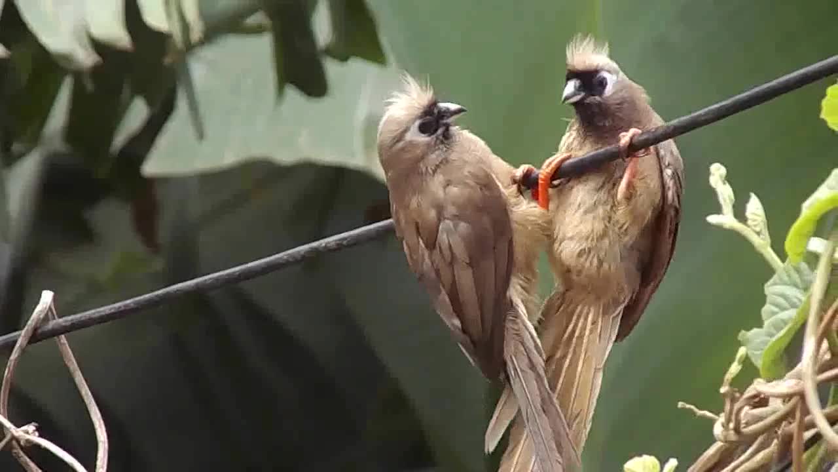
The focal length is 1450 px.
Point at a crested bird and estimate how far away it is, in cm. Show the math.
Location: (474, 253)
Edge pixels: (404, 78), (562, 468)
Apparent size = √((562 − 404)² + (468 − 78)²) = 421 px
Real size ≈ 15.1 cm
Distance = focal length × real size ÷ apparent size = 1450 × 15.1 ÷ 421 = 52.0 cm
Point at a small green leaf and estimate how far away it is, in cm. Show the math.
Location: (778, 318)
Edge pixels: (760, 375), (799, 262)
Apparent size = √((799 − 760)² + (375 − 262)²) = 120 px
Real size ≈ 3.4 cm
Distance = focal length × real size ÷ apparent size = 1450 × 3.4 ÷ 120 = 41.1 cm
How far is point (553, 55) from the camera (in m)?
0.720
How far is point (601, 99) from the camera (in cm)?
54.7
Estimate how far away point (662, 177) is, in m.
0.531
